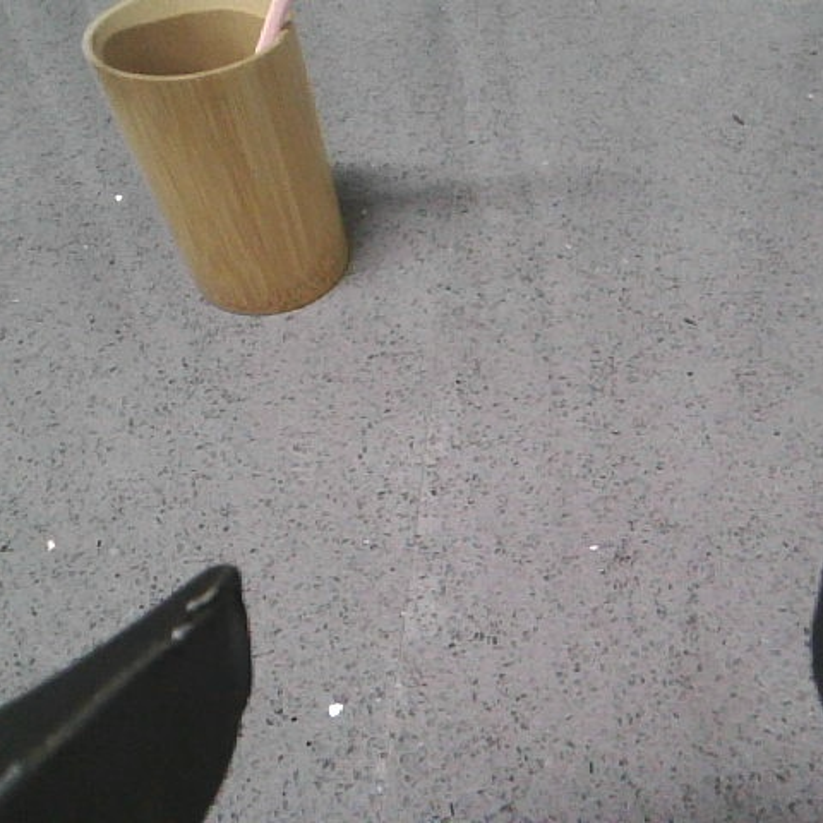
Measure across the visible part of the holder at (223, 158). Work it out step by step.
True size ≈ 7.6 cm
Edge pixels: (142, 171), (320, 128)
Size in the image = √((320 - 142)² + (171 - 128)²) = 183 px
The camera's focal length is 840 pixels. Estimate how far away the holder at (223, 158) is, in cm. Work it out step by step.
Distance = focal length · true size / size in the image = 840 · 7.6 / 183 = 34.9 cm
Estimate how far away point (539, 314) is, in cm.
41.8
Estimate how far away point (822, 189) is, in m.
0.475
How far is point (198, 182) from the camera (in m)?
0.353
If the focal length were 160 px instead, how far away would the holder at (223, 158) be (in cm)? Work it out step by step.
Distance = focal length · true size / size in the image = 160 · 7.6 / 183 = 6.6 cm
